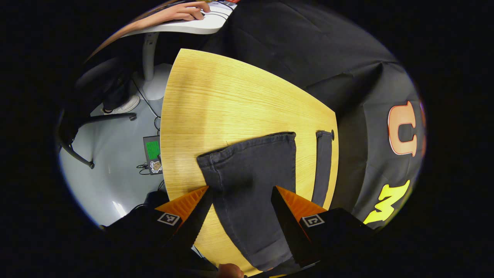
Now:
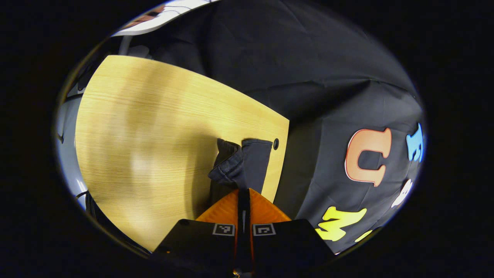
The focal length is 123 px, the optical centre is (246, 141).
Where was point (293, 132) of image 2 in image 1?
[340, 122]
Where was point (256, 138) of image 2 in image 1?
[322, 129]
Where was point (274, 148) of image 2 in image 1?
[332, 139]
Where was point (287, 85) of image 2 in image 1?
[323, 80]
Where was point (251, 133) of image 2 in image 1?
[318, 126]
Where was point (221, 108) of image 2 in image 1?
[298, 104]
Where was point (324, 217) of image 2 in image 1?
[380, 198]
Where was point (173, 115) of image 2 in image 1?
[271, 110]
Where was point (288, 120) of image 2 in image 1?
[334, 112]
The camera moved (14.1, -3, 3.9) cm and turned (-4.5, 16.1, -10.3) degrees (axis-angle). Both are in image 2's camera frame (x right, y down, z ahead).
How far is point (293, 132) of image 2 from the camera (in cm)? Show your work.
Same point in image 1: (340, 122)
Lens distortion: too large to triangulate
Depth by eye ≈ 62.7 cm
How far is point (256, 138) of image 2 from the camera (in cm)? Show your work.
Same point in image 1: (322, 129)
Lens distortion: too large to triangulate
Depth by eye ≈ 44.1 cm
